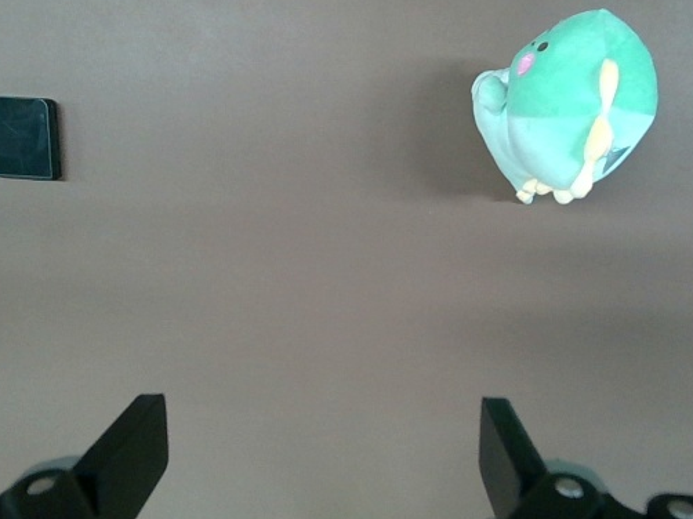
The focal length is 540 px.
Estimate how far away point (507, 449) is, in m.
0.119
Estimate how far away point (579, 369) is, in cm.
57.8
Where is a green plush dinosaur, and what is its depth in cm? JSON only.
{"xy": [561, 116], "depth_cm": 36.2}
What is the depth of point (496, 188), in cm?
54.8
